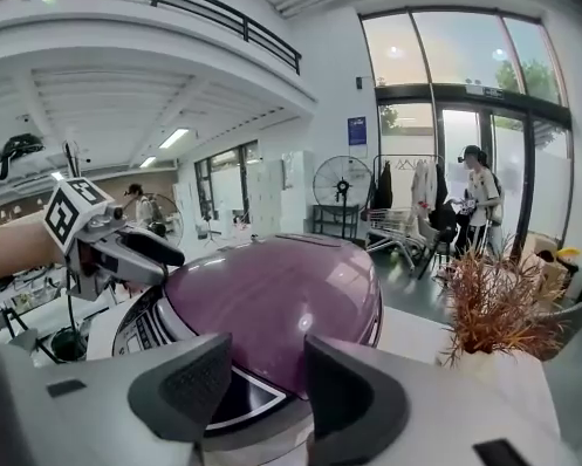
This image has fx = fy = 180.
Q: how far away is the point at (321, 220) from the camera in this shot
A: 130.8 inches
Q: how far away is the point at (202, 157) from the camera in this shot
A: 192.0 inches
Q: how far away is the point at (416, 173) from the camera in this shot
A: 92.0 inches
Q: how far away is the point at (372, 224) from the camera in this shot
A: 109.1 inches
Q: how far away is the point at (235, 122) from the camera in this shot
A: 142.9 inches
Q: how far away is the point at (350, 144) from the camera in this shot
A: 110.3 inches
